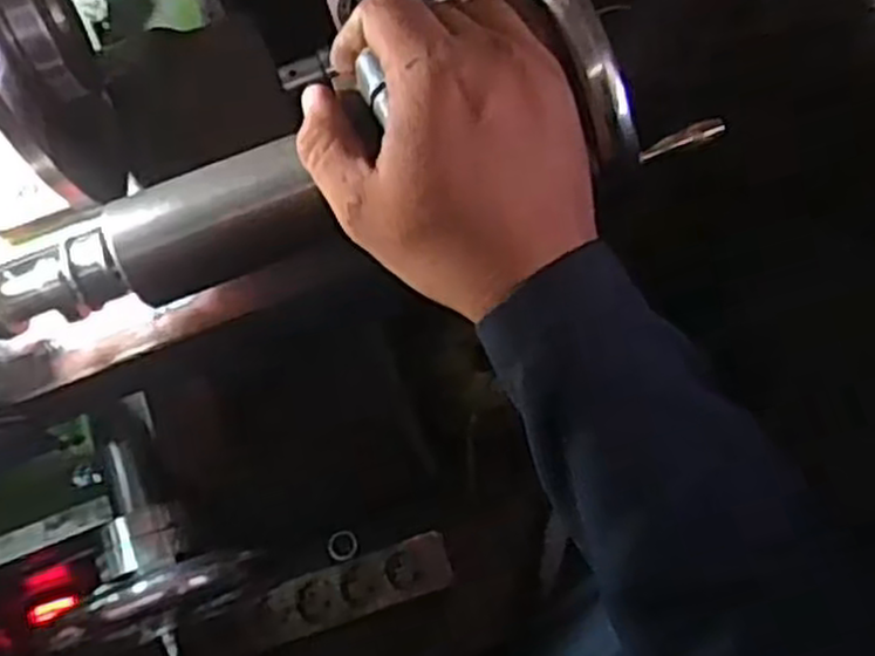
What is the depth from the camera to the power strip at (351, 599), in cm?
87.5
